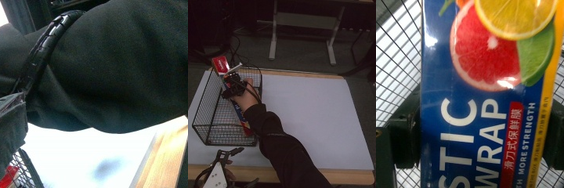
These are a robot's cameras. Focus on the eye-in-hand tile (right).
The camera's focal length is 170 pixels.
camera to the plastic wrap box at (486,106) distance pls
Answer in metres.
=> It's 0.058 metres away.
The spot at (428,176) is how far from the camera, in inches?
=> It's 2.5 inches away.
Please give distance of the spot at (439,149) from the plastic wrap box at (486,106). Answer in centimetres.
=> Looks like 2.3 centimetres.
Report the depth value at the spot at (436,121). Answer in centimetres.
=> 6.0 centimetres.
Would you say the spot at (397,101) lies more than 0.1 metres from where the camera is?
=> yes
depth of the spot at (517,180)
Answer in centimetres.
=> About 6.3 centimetres from the camera.
